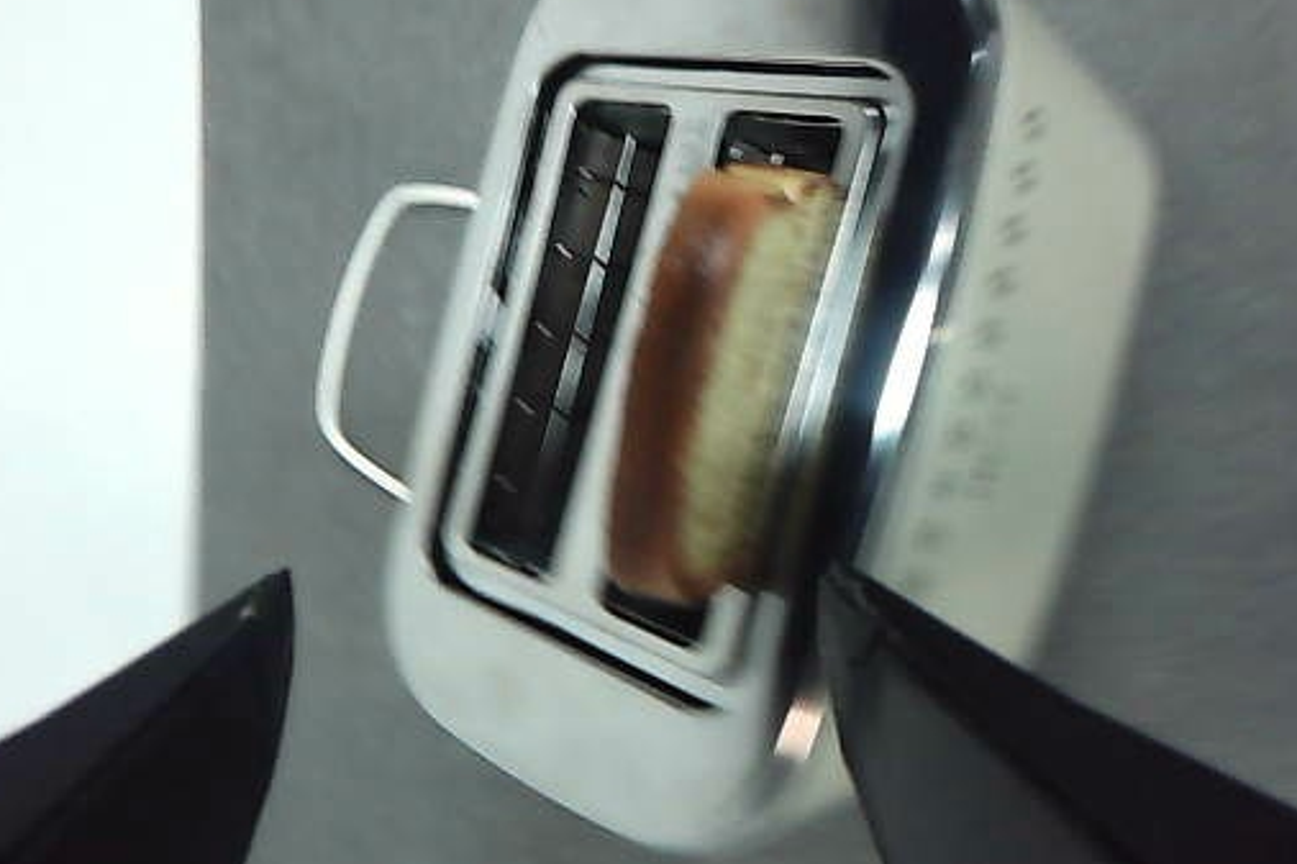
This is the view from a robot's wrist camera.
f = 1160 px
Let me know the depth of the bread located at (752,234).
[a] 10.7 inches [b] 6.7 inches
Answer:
a
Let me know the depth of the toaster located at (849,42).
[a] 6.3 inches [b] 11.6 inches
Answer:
b
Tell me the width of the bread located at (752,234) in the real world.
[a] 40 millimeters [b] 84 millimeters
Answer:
a
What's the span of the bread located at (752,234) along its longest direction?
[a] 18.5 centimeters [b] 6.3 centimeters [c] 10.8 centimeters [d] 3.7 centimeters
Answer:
c
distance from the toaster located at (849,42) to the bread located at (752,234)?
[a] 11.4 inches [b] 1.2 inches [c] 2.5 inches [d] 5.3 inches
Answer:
c
